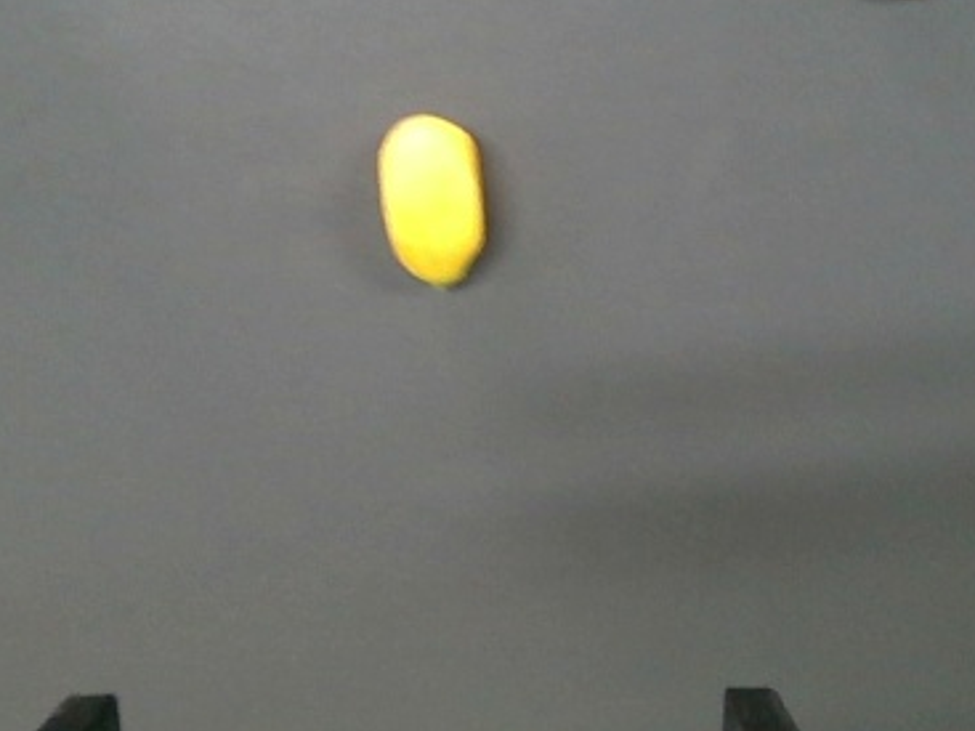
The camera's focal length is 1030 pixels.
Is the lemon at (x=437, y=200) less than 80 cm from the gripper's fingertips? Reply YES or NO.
YES
